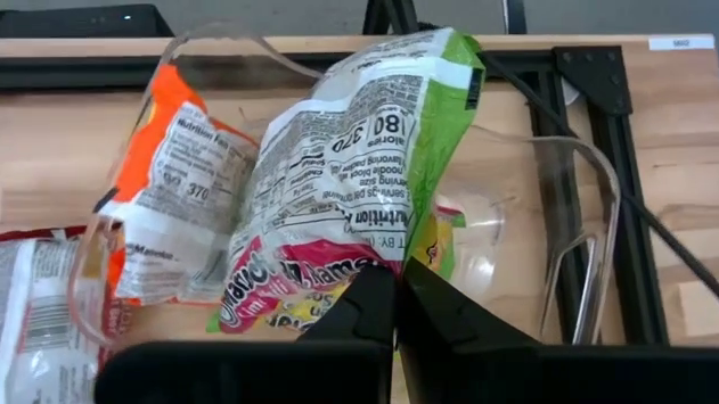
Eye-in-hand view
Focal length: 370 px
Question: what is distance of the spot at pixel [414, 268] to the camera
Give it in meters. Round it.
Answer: 0.09 m

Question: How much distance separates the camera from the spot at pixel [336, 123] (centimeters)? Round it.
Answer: 12 cm

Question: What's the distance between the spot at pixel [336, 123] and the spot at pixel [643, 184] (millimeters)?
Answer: 326 mm

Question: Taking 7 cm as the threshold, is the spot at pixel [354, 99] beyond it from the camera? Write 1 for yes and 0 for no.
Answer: 1

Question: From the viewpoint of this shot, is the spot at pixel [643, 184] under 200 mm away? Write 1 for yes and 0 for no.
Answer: 0

